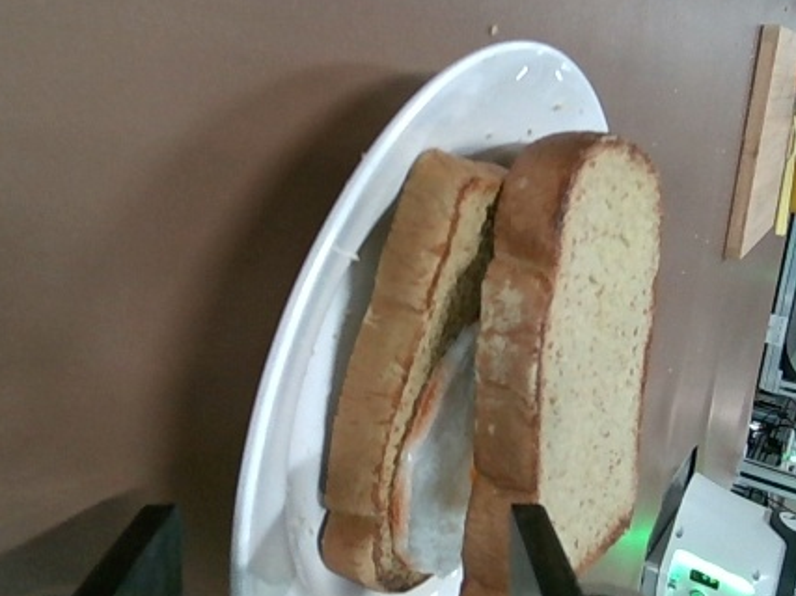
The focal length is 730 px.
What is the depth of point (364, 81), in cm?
19.4
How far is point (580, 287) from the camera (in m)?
0.196
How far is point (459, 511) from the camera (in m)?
0.210
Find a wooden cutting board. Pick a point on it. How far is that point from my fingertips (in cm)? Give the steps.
Where the fingertips would meet: at (344, 532), depth: about 16.4 cm
Wooden cutting board: at (783, 47), depth: about 72.8 cm
Forward = object depth - fingertip depth = 72.8 - 16.4 = 56.4 cm
Right of the fingertips: about 41.0 cm
Down from the fingertips: about -27.8 cm
Straight-line distance = sqrt(forward^2 + right^2 + down^2) = sqrt(56.4^2 + 41.0^2 + (-27.8)^2) = 75.1 cm
